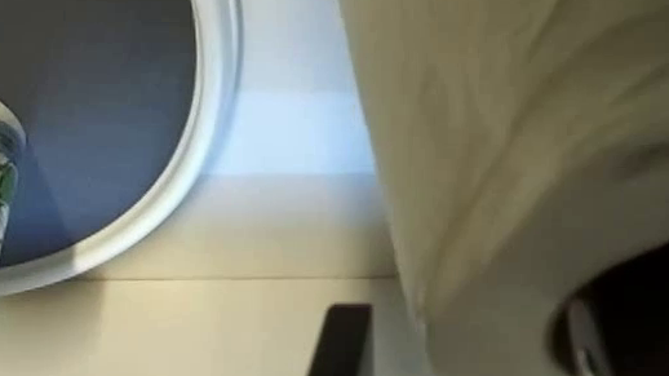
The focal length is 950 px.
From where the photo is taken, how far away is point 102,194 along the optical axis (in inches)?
22.61

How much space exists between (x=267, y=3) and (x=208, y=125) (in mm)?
77

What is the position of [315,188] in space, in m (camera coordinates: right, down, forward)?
(-0.010, 0.000, 0.588)

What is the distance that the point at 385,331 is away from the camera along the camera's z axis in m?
0.629

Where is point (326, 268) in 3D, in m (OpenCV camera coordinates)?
(-0.005, 0.055, 0.645)

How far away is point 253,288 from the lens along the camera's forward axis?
654mm

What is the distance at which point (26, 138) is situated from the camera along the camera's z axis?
0.544 m

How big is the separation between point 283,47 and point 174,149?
0.291 feet

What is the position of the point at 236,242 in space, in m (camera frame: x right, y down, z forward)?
(-0.062, 0.036, 0.629)

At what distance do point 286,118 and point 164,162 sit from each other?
0.073 meters

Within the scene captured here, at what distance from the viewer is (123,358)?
0.628 meters

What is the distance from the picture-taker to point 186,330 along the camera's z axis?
25.09 inches

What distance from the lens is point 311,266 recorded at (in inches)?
25.42

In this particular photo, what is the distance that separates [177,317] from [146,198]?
108 mm

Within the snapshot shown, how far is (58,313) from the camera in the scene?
65.3 cm

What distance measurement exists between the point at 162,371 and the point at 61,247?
10.0 centimetres

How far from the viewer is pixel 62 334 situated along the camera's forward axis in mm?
642
